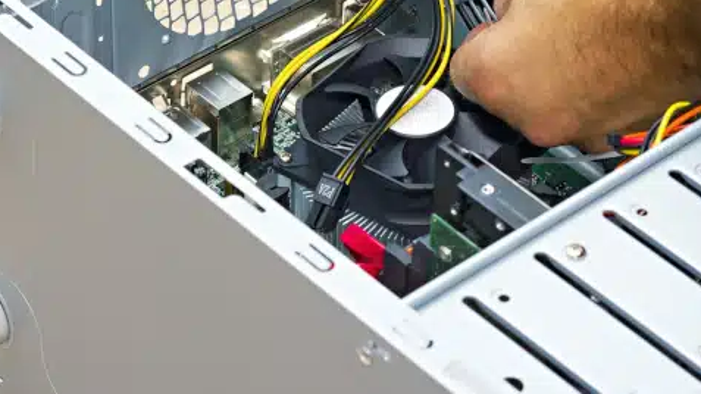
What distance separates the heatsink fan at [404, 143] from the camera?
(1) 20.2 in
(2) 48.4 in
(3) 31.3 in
(2)

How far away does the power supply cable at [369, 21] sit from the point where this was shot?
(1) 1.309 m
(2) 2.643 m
(1)

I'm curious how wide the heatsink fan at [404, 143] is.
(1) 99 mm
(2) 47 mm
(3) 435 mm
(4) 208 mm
(1)

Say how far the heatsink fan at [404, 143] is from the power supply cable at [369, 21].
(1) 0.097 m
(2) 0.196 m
(1)

